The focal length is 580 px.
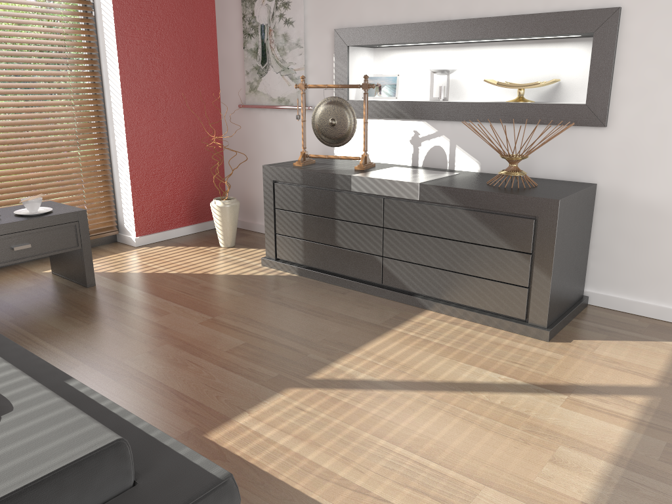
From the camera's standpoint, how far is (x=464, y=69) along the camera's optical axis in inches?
130

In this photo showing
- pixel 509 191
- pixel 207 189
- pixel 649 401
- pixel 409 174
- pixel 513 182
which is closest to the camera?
pixel 649 401

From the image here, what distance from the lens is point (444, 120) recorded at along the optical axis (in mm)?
3160

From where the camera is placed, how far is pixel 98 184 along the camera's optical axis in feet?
12.6

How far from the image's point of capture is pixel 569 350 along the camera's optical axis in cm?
238

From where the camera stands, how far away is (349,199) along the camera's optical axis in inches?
118

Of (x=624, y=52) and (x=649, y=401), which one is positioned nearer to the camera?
(x=649, y=401)

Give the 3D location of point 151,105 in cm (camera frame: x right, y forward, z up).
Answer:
(-122, 386, 97)

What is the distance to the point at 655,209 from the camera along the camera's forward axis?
103 inches

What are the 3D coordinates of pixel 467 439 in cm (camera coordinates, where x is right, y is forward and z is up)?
(41, 179, -58)

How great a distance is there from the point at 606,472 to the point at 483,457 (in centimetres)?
34

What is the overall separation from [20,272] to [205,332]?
1529mm

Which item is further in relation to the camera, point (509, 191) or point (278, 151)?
point (278, 151)

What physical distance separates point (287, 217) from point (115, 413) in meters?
1.87

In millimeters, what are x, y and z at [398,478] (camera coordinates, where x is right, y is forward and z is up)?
(172, 1616, -628)

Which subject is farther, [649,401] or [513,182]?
[513,182]

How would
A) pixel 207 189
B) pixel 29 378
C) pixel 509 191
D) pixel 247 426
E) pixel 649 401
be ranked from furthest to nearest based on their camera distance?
pixel 207 189 > pixel 509 191 > pixel 649 401 > pixel 247 426 > pixel 29 378

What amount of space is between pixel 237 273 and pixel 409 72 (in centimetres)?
159

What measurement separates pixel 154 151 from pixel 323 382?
244 cm

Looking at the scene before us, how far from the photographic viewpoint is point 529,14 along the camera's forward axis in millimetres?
2760

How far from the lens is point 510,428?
1.85 metres

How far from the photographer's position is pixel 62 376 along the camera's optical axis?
5.89ft

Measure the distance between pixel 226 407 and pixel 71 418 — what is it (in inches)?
26.9
